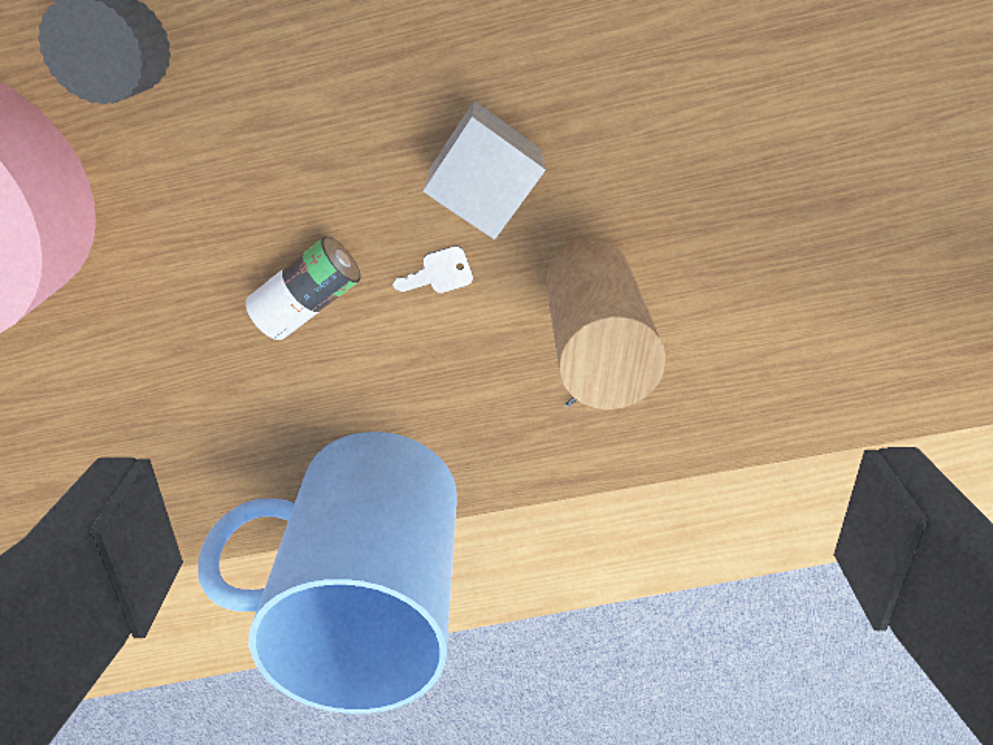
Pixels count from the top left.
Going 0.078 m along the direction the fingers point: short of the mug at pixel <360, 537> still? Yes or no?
Yes

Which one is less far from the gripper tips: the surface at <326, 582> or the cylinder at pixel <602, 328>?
The cylinder at pixel <602, 328>

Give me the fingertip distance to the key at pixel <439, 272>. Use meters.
0.255 m

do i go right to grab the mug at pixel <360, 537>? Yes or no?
No

